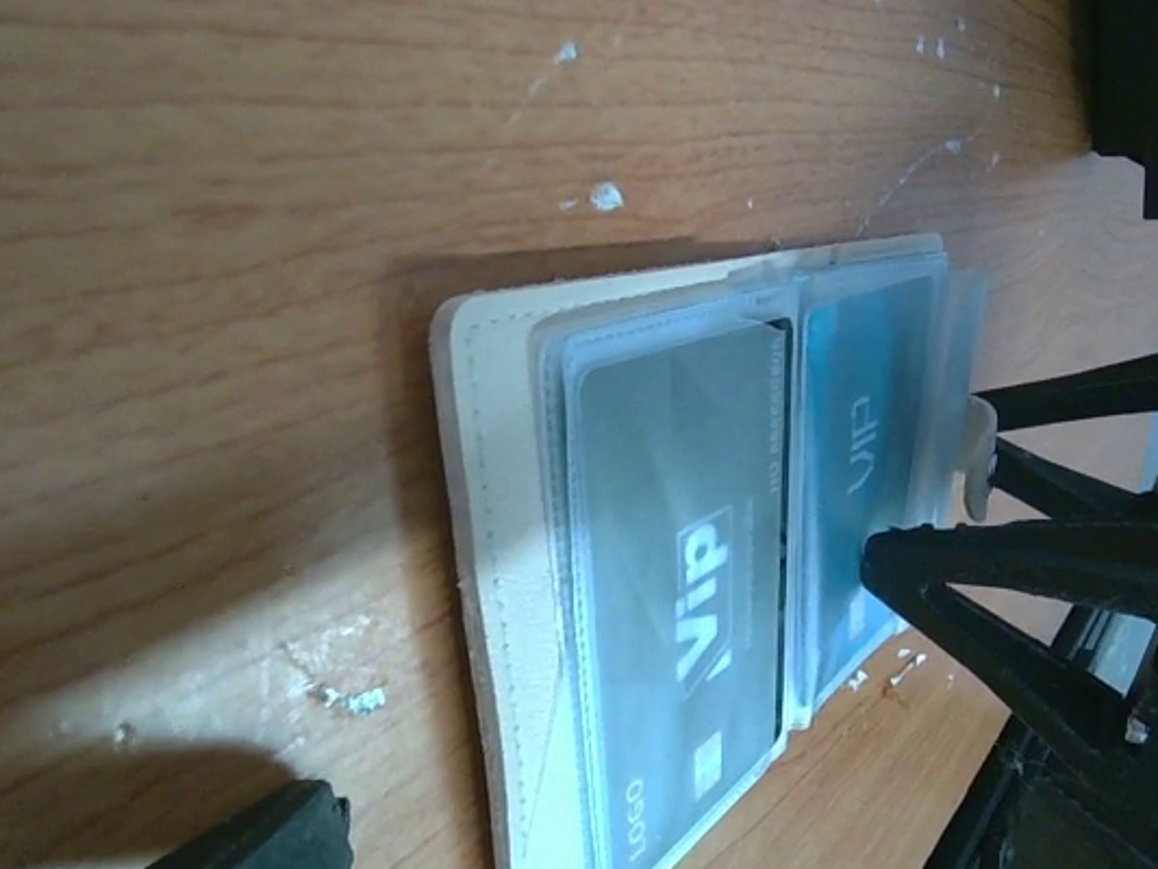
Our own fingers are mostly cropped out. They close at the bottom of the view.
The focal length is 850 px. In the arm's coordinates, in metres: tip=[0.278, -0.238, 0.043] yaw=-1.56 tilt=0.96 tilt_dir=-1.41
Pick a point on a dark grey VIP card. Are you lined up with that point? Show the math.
Dark grey VIP card: pixel (676, 431)
Going straight down, the gripper lands at: (508, 756)
Gap right in the picture ≈ 0.034 m
Gap up in the picture ≈ 0.037 m
Picture right, in the arm's axes = (cos(yaw), sin(yaw)) = (cos(-1.56), sin(-1.56)) = (0.011, -1.000)
Picture up, in the arm's axes = (-sin(yaw), cos(yaw)) = (1.000, 0.011)
Move = gap right × picture right + gap up × picture up = 0.034 × (0.011, -1.000) + 0.037 × (1.000, 0.011) = (0.037, -0.034) m
New position = tip + move = (0.278, -0.238) + (0.037, -0.034) = (0.315, -0.272) m
Distance to move = √(0.037² + (-0.034)²) = 0.050 m
Lined up (within 0.02 m)? 0.050 ≥ 0.02, so no
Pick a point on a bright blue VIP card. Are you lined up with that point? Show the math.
Bright blue VIP card: pixel (865, 339)
Going straight down, the gripper lands at: (508, 756)
Gap right in the picture ≈ 0.099 m
Gap up in the picture ≈ 0.045 m
Picture right, in the arm's axes = (cos(yaw), sin(yaw)) = (cos(-1.56), sin(-1.56)) = (0.011, -1.000)
Picture up, in the arm's axes = (-sin(yaw), cos(yaw)) = (1.000, 0.011)
Move = gap right × picture right + gap up × picture up = 0.099 × (0.011, -1.000) + 0.045 × (1.000, 0.011) = (0.046, -0.099) m
New position = tip + move = (0.278, -0.238) + (0.046, -0.099) = (0.324, -0.337) m
Distance to move = √(0.046² + (-0.099)²) = 0.109 m
Lined up (within 0.02 m)? 0.109 ≥ 0.02, so no
